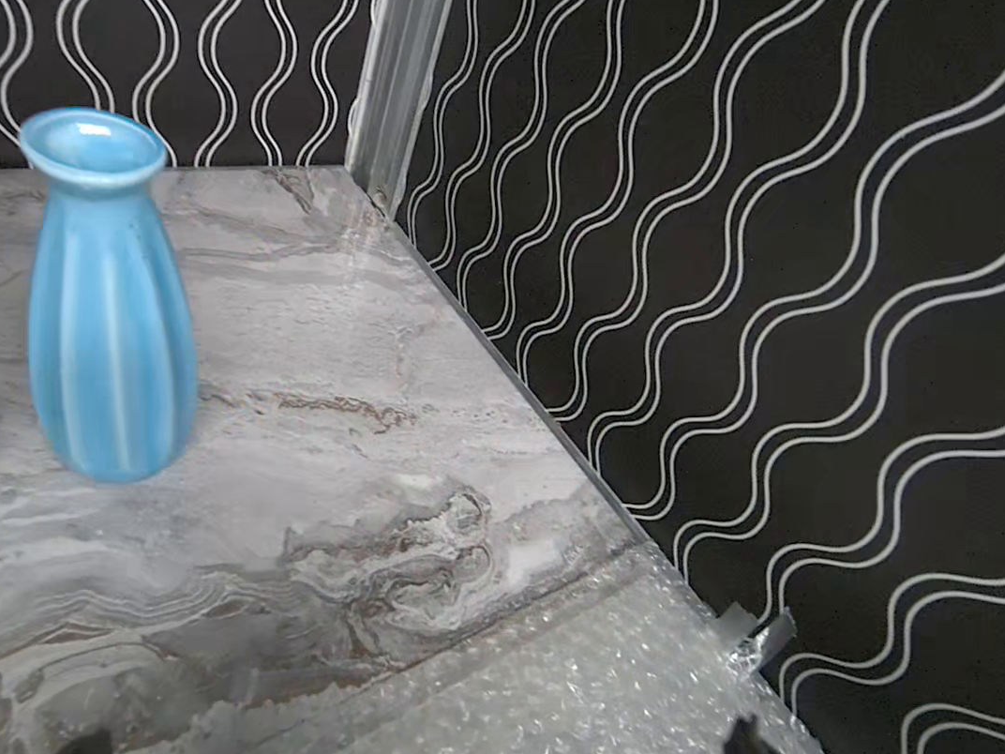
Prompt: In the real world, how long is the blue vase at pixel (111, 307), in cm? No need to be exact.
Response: Maybe 13 cm.

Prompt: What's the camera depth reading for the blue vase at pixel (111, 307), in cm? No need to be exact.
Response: It's 20 cm away.

